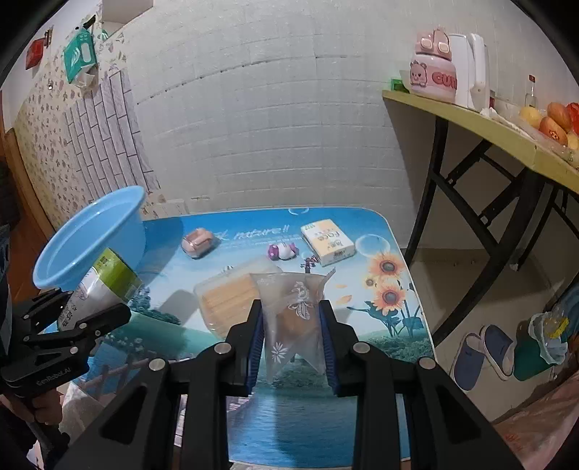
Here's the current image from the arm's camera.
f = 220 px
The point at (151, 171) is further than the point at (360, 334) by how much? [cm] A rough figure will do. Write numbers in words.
fifty-nine centimetres
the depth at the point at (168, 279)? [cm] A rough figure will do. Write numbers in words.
twenty-seven centimetres
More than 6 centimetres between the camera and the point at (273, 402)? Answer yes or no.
yes
